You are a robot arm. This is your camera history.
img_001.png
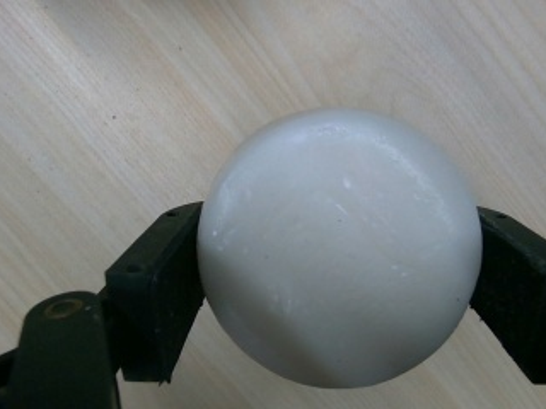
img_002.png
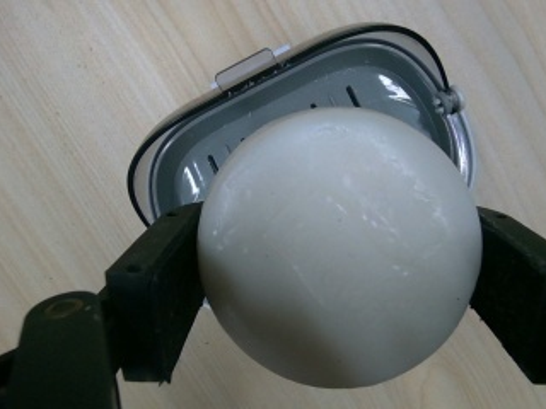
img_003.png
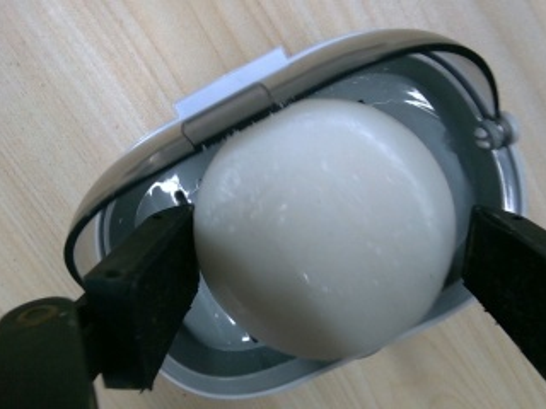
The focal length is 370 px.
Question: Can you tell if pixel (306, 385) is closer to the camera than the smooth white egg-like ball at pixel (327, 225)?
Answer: no

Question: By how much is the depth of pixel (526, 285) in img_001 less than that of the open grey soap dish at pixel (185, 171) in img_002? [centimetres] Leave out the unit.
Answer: 9.6

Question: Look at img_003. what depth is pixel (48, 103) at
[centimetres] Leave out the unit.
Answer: 15.3

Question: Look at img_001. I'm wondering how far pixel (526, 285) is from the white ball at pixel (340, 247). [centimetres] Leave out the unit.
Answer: 3.7

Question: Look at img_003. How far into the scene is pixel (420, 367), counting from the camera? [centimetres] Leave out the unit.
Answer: 16.7

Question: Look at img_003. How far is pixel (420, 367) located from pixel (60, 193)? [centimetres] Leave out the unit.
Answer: 17.6

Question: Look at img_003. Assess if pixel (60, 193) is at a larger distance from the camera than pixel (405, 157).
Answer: yes

